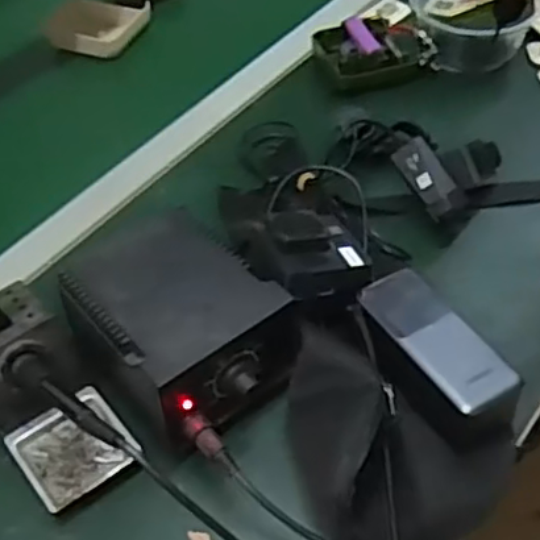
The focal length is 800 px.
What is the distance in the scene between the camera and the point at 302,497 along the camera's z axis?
1.805ft

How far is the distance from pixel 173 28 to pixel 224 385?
56.5 centimetres

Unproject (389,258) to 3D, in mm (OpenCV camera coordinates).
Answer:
(100, -9, 676)

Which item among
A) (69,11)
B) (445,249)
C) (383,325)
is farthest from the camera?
(69,11)

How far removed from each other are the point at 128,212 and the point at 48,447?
24.6 centimetres

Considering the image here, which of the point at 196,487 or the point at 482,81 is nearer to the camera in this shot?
the point at 196,487

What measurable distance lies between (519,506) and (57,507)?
925 millimetres

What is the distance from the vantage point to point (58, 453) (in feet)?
1.832

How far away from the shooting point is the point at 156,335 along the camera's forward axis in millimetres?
525

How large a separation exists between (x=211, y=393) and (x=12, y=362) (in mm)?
136

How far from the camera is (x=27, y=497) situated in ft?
1.784

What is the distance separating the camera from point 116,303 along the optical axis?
542mm

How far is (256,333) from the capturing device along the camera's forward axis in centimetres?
54.8

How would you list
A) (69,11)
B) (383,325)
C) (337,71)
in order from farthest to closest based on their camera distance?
(69,11)
(337,71)
(383,325)

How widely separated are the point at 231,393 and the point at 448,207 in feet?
0.848

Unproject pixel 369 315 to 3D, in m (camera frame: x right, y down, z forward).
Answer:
(0.071, 0.033, 0.577)

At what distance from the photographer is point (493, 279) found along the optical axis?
0.666 meters

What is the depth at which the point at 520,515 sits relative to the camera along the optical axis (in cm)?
124.9

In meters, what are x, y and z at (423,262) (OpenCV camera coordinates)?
(0.129, -0.006, 0.675)

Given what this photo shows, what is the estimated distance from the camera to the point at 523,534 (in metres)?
1.238

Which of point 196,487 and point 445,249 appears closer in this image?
point 196,487

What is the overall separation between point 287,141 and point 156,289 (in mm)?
283
